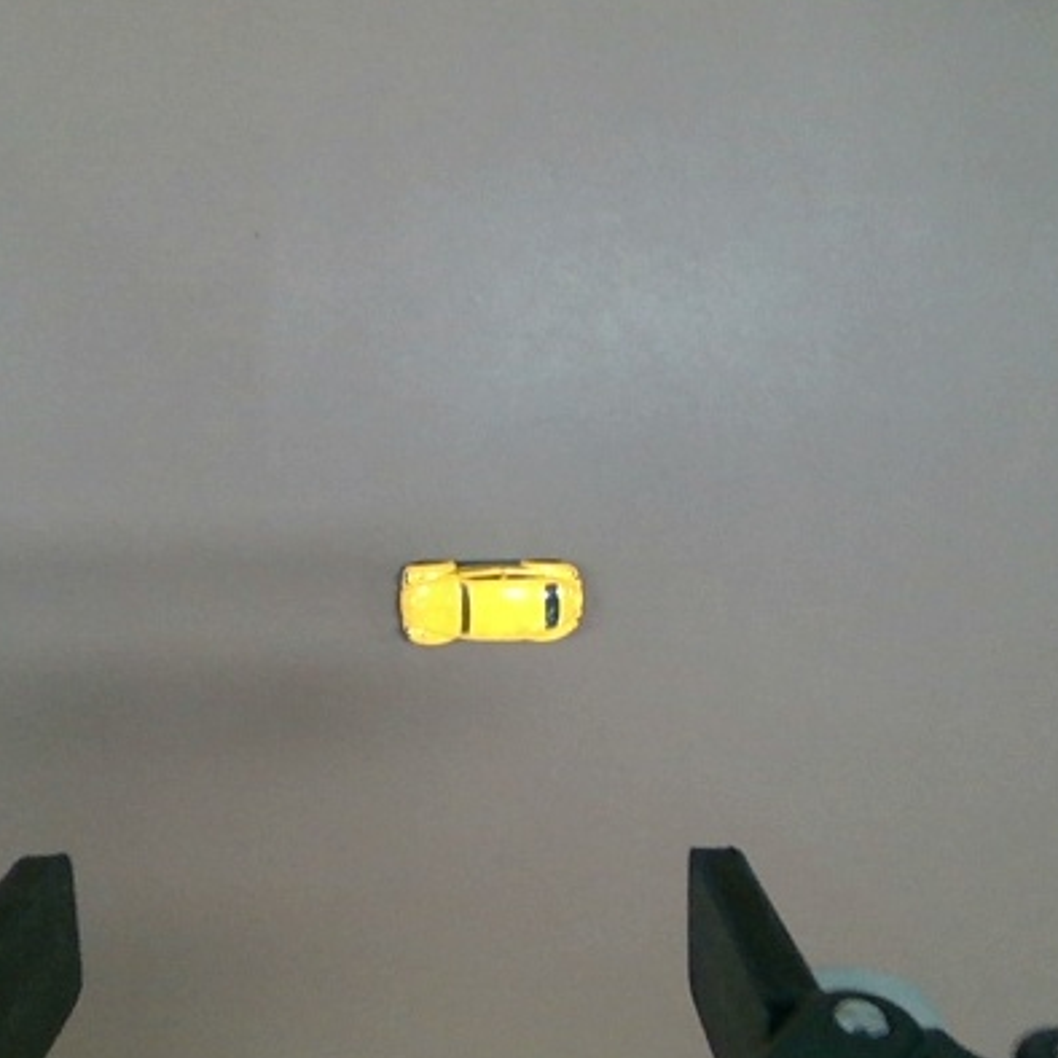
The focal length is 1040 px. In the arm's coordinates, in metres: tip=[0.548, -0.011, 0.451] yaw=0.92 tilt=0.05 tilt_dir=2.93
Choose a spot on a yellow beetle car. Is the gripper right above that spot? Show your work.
Yellow beetle car: at (492, 602)
Going straight down, the gripper lands at: (446, 531)
Gap right in the image ~ 0.027 m
Gap up in the image ~ -0.039 m
Image right, in the arm's axes = (cos(yaw), sin(yaw)) = (cos(0.92), sin(0.92)) = (0.606, 0.796)
Image up, in the arm's axes = (-sin(yaw), cos(yaw)) = (-0.796, 0.606)
Move = gap right * image right + gap up * image up = 0.027 * (0.606, 0.796) + (-0.039) * (-0.796, 0.606) = (0.047, -0.002) m
Target = tip + move = (0.548, -0.011) + (0.047, -0.002) = (0.595, -0.013) m
Distance to move = sqrt(0.047**2 + (-0.002)**2) = 0.047 m
Lined up (within 0.02 m)? 0.047 >= 0.02, so no
